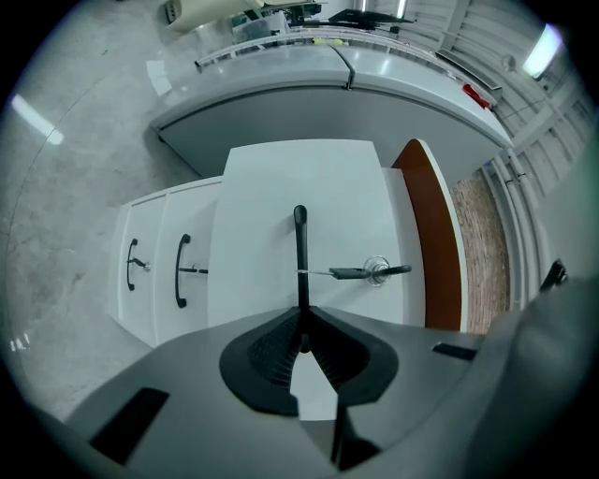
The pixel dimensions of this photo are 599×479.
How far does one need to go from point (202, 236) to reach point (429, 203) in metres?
0.317

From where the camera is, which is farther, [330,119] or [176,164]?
[176,164]

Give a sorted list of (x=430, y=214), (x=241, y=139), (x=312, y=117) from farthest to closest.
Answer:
(x=241, y=139) → (x=312, y=117) → (x=430, y=214)

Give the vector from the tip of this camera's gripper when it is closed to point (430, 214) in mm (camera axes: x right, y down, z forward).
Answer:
(156, -82, 33)

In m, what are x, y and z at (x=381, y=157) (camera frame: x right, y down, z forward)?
(0.341, -0.340, 0.510)

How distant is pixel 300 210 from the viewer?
0.345ft

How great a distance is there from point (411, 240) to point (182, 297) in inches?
13.51

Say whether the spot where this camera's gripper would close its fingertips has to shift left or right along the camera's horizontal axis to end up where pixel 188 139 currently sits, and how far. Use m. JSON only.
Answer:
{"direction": "left", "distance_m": 0.439}

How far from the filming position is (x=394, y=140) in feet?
1.354

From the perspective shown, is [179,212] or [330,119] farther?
[330,119]

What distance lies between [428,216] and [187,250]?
0.344 metres

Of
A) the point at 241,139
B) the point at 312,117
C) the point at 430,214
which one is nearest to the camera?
the point at 430,214

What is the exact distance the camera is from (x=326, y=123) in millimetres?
385

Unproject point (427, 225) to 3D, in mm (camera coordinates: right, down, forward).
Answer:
(165, -15, 149)

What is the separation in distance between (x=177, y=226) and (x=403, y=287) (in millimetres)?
355

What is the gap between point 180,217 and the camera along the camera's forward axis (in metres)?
0.200

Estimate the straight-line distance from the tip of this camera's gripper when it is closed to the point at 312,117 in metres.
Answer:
0.498

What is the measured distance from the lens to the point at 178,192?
21.4cm

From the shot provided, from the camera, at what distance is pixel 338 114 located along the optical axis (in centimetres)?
34.8

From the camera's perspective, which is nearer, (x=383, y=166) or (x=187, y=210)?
(x=187, y=210)

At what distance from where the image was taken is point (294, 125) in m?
0.396

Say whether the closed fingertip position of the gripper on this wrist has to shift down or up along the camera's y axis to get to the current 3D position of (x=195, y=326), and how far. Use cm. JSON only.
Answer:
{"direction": "down", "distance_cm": 7.5}

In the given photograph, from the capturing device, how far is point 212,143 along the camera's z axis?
0.438 metres

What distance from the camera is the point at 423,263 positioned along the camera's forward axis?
6.17 inches

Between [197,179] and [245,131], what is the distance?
0.390 m

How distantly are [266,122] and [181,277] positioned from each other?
48.5 cm

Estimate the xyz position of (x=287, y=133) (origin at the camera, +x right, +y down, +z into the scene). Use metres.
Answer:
(-0.046, -0.361, 0.426)
